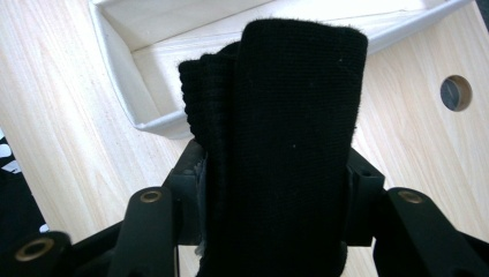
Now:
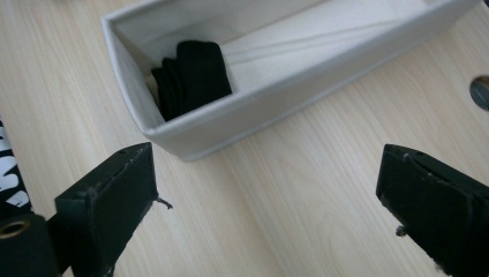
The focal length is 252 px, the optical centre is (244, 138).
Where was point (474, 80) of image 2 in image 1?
[447, 79]
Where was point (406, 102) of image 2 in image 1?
[382, 96]
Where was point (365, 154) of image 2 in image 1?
hidden
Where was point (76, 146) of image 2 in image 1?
[63, 117]
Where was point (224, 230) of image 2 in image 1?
hidden
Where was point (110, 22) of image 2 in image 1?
[98, 6]
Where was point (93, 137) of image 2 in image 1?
[81, 110]
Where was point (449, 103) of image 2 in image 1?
[420, 100]
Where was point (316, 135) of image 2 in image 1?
hidden
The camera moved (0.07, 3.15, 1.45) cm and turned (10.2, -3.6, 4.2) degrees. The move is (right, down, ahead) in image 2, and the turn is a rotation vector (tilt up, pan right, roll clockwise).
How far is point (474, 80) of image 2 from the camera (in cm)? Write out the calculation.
Match in image 1: (447, 79)
Lens distortion: small
Corrected for the turn = (447, 79) rotated by (-10.2, 3.6, -4.2) degrees = (464, 108)
Disparity in y = 108 - 80 = 28 px
Pixels from centre = 108 - 138 = -30 px
Depth = (focal length * move down - pixels from centre * move ahead) / disparity = (252 * 3.15 - (-30) * 1.45) / 28 = (793.8 - (-43.5)) / 28 = 837.3 / 28 = 29.9 cm
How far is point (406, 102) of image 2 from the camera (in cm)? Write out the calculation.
Match in image 1: (382, 96)
Lens distortion: small
Corrected for the turn = (382, 96) rotated by (-10.2, 3.6, -4.2) degrees = (399, 130)
Disparity in y = 130 - 102 = 28 px
Pixels from centre = 130 - 138 = -8 px
Depth = (focal length * move down - pixels from centre * move ahead) / disparity = (252 * 3.15 - (-8) * 1.45) / 28 = (793.8 - (-11.6)) / 28 = 805.4 / 28 = 28.8 cm
